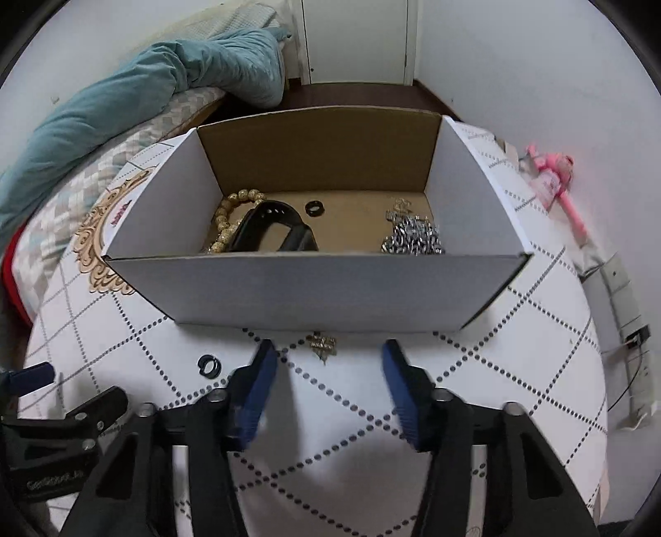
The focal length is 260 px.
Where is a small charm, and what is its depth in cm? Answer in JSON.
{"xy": [322, 345], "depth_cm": 13.1}
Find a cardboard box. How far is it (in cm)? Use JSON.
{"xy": [356, 159], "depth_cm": 16.7}
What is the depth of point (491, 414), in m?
0.07
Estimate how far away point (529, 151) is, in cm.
52.9
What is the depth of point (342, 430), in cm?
10.8
